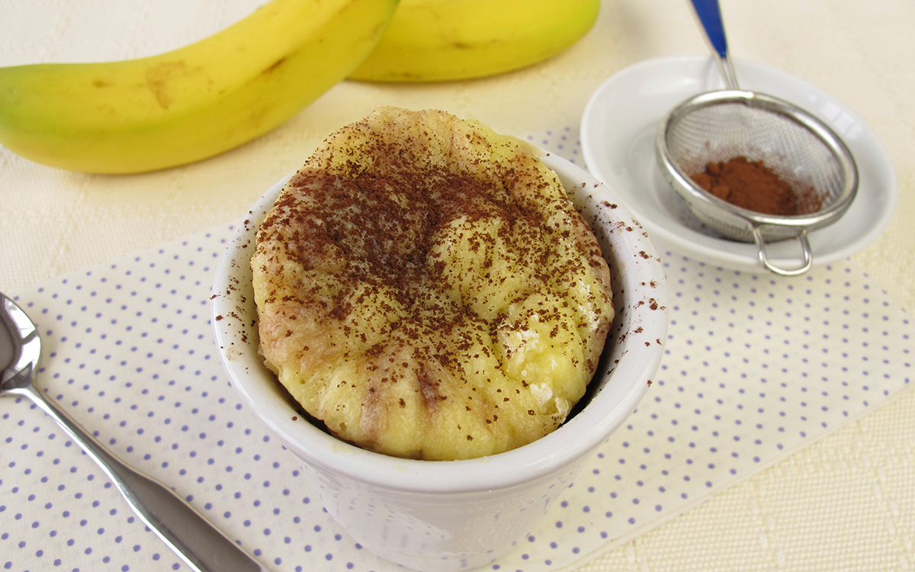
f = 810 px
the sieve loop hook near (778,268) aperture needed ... 18 mm.
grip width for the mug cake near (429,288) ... 75 mm.
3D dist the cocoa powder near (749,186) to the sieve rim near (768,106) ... 40 mm.
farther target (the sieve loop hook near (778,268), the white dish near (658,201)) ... The white dish.
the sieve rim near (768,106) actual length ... 71 mm.
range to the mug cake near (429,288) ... 180 mm.
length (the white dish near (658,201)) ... 113 mm.
